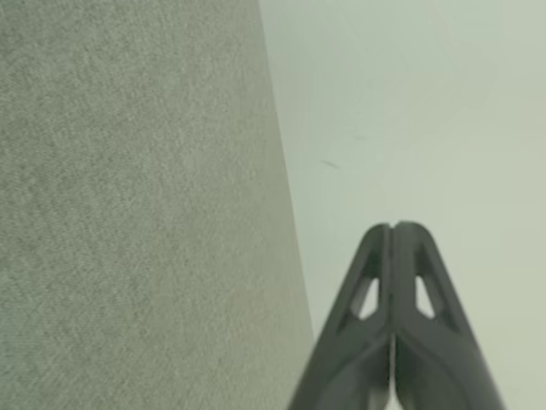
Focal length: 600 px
Out of the spot at (7, 39) and the spot at (147, 231), which one is the farther away? the spot at (147, 231)
Out of the spot at (460, 130) and the spot at (113, 406), which one is the farther away? the spot at (460, 130)
Out of the spot at (405, 155) and the spot at (122, 56), which one is the farther away? the spot at (405, 155)
Can you measure the spot at (7, 39) to the spot at (381, 91)? I need it in cm. around 45.4 cm
